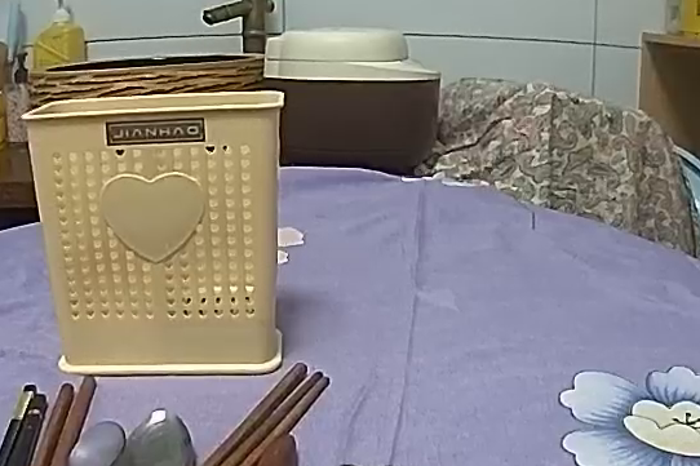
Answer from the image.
closer one? the cream perforated utensil holder at column 160, row 195 / the spoon at column 160, row 457 Answer: The spoon
How much is the width of the cream perforated utensil holder at column 160, row 195? Answer: Around 130mm
